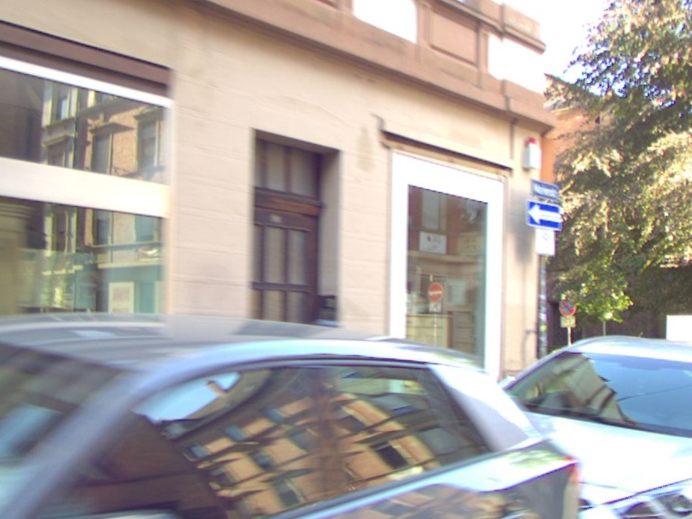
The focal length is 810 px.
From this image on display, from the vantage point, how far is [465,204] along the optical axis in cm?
1041

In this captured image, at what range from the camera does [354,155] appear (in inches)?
322

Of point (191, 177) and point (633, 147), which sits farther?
point (633, 147)

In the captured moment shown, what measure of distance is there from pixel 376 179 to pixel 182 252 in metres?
2.62

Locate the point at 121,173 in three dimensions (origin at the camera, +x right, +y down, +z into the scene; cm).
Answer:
(-171, -64, 603)

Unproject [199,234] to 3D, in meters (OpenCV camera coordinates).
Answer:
(-1.21, -0.21, 6.62)

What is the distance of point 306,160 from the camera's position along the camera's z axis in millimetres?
8244

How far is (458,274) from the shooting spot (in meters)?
10.4

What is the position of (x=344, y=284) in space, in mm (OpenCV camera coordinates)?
(-39, 241, 8027)

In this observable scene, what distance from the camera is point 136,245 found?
6.64m

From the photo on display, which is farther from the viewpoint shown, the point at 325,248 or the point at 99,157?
the point at 325,248

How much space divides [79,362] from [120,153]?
5230 mm

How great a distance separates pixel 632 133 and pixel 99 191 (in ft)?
75.9

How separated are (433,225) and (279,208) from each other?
3400 mm

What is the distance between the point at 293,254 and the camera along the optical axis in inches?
333

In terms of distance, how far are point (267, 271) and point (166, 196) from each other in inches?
95.5

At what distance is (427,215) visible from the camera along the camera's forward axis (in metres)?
10.8

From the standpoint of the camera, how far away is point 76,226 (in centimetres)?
731

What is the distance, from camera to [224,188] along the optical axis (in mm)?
6876

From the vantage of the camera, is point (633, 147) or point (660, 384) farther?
point (633, 147)

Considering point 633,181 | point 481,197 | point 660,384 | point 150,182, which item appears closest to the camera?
point 150,182

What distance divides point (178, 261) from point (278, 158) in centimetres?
185

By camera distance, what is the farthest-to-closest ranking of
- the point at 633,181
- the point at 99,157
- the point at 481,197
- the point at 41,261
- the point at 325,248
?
the point at 633,181 > the point at 481,197 > the point at 325,248 > the point at 99,157 > the point at 41,261
